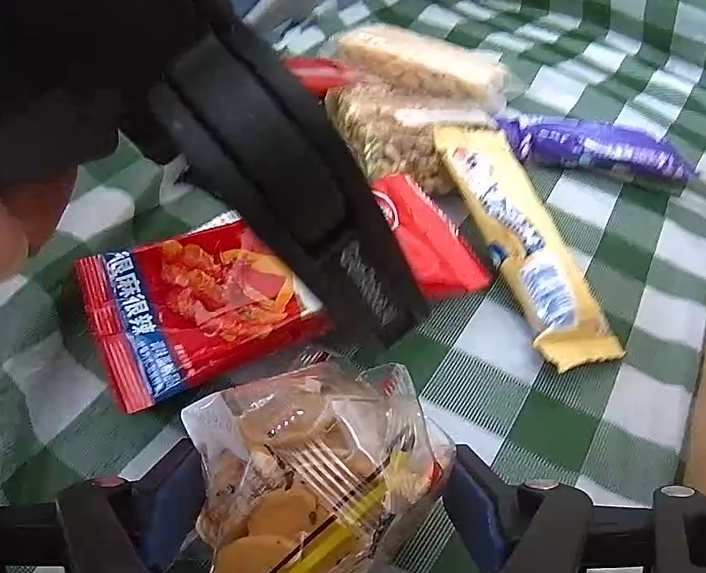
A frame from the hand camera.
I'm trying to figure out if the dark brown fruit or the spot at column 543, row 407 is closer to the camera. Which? can't see any dark brown fruit
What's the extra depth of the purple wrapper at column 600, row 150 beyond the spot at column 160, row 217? 43 millimeters
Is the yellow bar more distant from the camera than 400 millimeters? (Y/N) N
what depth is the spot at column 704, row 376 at 220 millimeters
